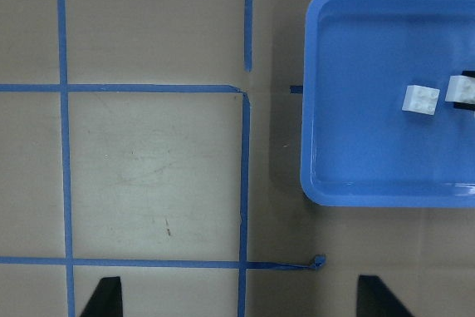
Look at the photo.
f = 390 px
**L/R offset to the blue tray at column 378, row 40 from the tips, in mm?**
196 millimetres right.

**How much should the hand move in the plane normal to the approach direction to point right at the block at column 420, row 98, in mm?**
244 millimetres right; 75 millimetres up.

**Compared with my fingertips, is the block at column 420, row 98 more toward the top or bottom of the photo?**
Top.

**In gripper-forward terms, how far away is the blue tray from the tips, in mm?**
349 millimetres.

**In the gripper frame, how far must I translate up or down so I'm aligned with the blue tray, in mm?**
148 millimetres up.

